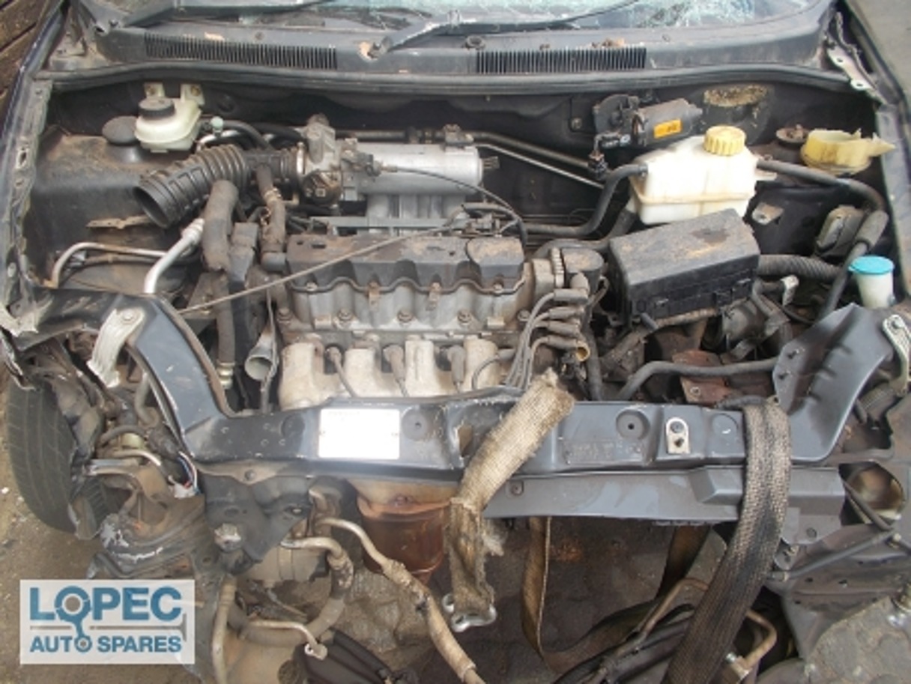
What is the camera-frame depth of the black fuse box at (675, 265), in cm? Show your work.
Edge pixels: (616, 284), (759, 250)
Physical size across the line of sight ≈ 21.8 cm
Apparent size = √((759 − 616)² + (284 − 250)²) = 147 px
Focal length ≈ 680 px
Depth = focal length × physical size ÷ apparent size = 680 × 21.8 ÷ 147 = 100.8 cm
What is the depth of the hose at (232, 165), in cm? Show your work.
Edge pixels: (139, 203), (298, 150)
Physical size across the line of sight ≈ 24.7 cm
Apparent size = √((298 − 139)² + (203 − 150)²) = 168 px
Depth = focal length × physical size ÷ apparent size = 680 × 24.7 ÷ 168 = 100.0 cm
